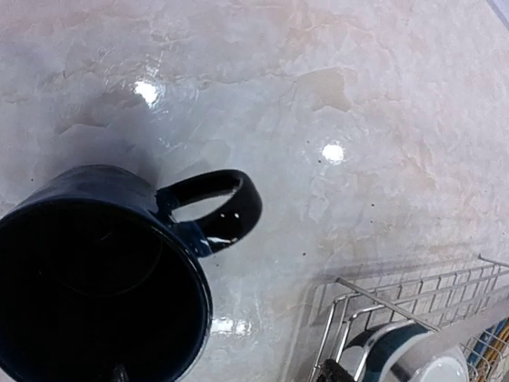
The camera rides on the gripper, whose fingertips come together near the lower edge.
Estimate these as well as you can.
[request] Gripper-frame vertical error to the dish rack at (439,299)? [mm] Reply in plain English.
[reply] Shift 125 mm down.
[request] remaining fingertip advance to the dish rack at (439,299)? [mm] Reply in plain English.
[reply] 162 mm from the fingertips.
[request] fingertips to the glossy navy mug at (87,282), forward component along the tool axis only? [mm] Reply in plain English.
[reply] Still 79 mm.
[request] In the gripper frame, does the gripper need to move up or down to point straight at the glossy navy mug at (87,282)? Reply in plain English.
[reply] The gripper should go down.
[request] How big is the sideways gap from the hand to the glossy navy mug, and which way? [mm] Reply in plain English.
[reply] 78 mm left, approximately.
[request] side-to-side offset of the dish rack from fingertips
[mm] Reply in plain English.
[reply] 248 mm right, roughly.
